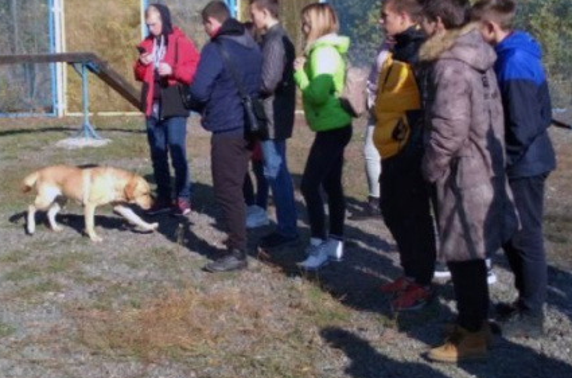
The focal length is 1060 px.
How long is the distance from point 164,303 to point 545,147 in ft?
7.96

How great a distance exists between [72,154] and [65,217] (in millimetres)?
3720

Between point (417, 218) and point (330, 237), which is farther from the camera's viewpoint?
point (330, 237)

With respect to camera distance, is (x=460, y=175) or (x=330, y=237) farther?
(x=330, y=237)

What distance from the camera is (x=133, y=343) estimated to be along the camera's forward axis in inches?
224

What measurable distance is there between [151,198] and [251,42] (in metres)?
2.01

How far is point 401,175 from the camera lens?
5967 mm

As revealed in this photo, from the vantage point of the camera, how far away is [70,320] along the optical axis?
613 centimetres

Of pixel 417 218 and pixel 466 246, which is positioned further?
pixel 417 218

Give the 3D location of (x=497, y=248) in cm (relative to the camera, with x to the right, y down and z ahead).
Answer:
(104, 29, 521)

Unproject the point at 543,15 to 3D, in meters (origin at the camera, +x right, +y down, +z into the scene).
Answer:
(3.91, -2.64, 16.02)

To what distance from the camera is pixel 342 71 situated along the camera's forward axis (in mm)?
7036

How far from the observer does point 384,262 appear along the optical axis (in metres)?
7.42

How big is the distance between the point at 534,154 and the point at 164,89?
155 inches

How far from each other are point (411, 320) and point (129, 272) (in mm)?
2164

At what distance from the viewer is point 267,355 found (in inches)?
217

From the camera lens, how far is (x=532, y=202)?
5.69 metres

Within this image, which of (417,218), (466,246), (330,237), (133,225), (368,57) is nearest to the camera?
(466,246)

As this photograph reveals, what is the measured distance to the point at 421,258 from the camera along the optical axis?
6.15m

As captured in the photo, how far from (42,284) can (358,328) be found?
7.36 ft

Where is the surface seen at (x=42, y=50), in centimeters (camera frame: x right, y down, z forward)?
(-391, -223, 1688)

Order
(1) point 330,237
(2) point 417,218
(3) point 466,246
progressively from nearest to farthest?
(3) point 466,246, (2) point 417,218, (1) point 330,237

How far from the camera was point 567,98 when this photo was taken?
16.0 metres
